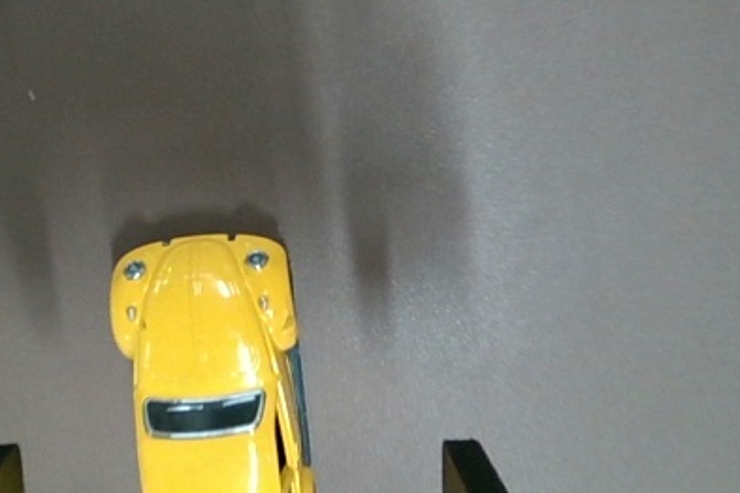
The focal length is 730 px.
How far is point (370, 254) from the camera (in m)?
0.194
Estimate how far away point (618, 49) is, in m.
0.180
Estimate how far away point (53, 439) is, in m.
0.209
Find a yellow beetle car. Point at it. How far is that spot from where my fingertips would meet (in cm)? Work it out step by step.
Where the fingertips would meet: at (235, 452), depth: about 16.4 cm
Yellow beetle car: at (213, 422), depth: about 15.7 cm
Ahead = object depth - fingertip depth = 15.7 - 16.4 = -0.7 cm
Right of the fingertips: about -0.4 cm
Down from the fingertips: about -0.9 cm
Distance = sqrt(ahead^2 + right^2 + down^2) = sqrt((-0.7)^2 + (-0.4)^2 + (-0.9)^2) = 1.2 cm
